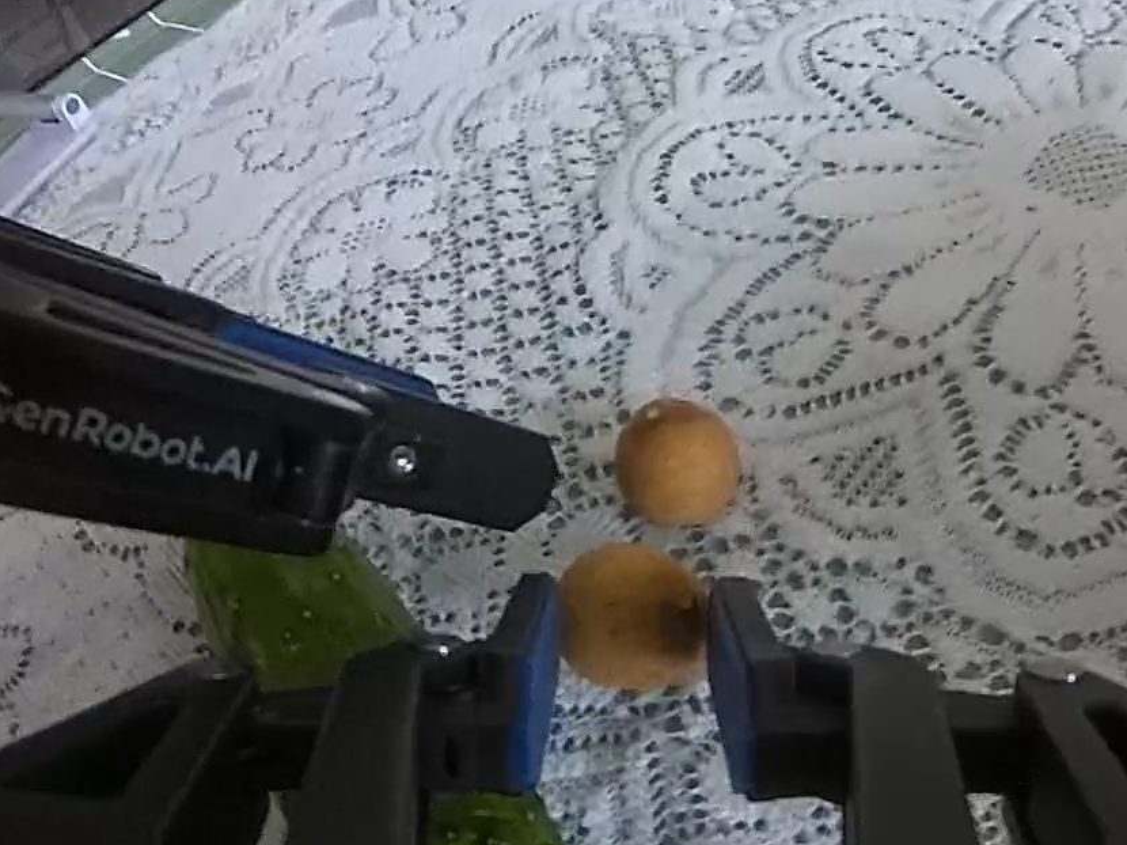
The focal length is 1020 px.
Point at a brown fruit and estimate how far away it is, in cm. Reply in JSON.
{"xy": [637, 631], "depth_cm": 13.4}
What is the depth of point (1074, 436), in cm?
19.2
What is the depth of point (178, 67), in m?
0.460
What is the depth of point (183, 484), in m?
0.104
